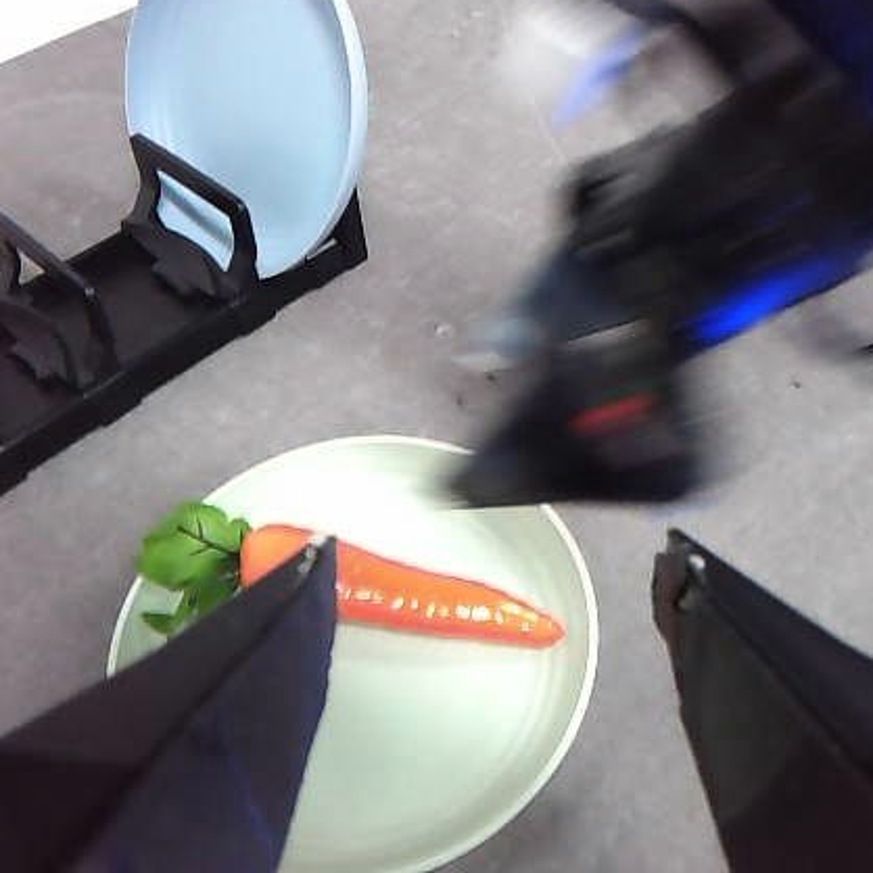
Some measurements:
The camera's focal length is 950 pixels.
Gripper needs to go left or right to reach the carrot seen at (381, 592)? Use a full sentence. With respect to the fingers, the carrot seen at (381, 592) is located on the left.
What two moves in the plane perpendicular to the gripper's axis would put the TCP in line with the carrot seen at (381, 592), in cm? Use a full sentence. The sideways and vertical offset from the gripper's axis to the carrot seen at (381, 592) is 5.1 cm left and 16.0 cm down.
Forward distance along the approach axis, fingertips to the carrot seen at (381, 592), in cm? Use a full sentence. Along the gripper's pointing direction, the carrot seen at (381, 592) lies ahead of the fingertips by 23.6 cm.
